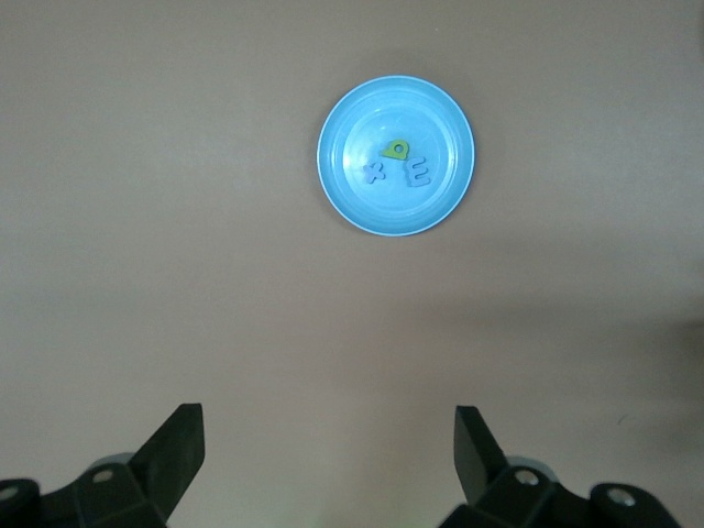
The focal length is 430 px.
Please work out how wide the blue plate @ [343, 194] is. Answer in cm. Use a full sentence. The span of the blue plate @ [343, 194] from edge to edge is 19.9 centimetres.
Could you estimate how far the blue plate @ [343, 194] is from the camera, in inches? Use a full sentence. The z-distance from the camera to the blue plate @ [343, 194] is 22.0 inches.
